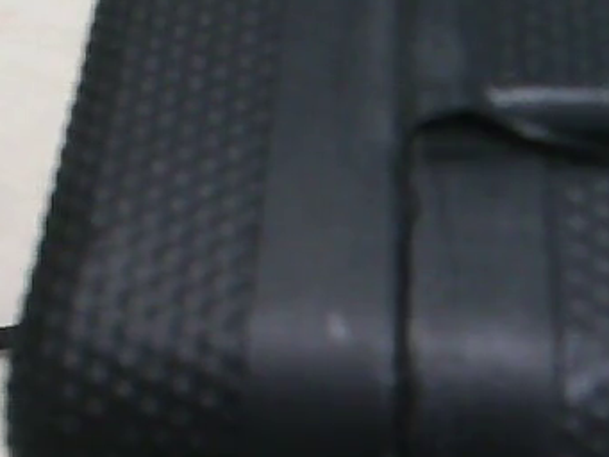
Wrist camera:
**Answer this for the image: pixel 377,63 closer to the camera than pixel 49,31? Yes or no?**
yes

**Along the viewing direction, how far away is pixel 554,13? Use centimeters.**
6.5 cm

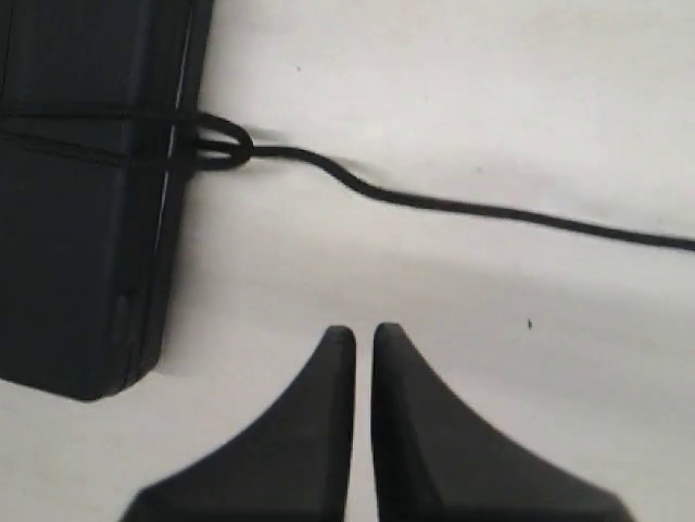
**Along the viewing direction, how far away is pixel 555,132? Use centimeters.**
28.1 cm

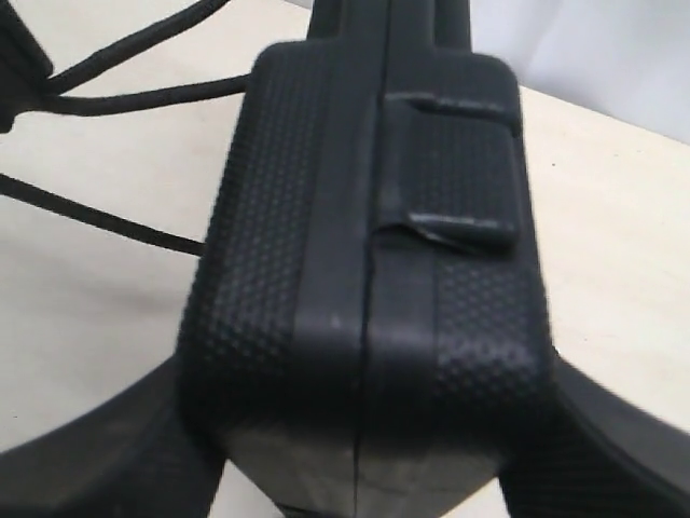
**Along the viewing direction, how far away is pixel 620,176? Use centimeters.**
43.2 cm

